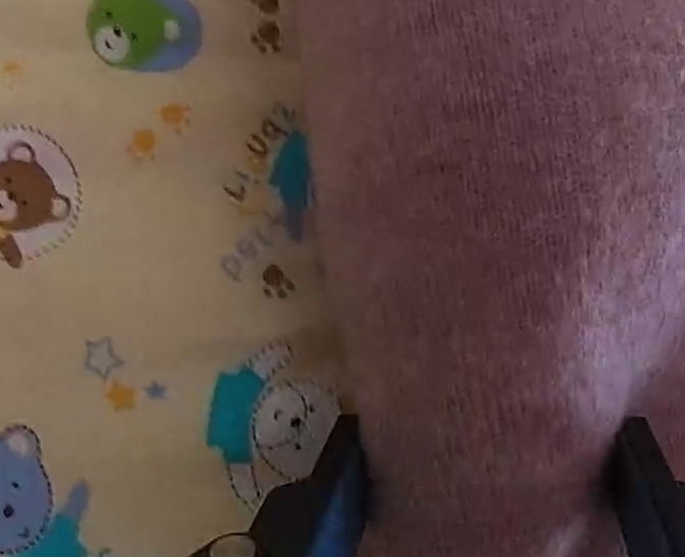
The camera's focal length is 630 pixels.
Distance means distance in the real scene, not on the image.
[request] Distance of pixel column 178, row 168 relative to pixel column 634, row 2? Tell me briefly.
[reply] Just about 105 millimeters.
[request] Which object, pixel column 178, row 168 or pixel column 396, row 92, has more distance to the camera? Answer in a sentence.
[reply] Pixel column 178, row 168 is further away.
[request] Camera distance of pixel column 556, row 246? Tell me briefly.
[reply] Maybe 96 millimeters.
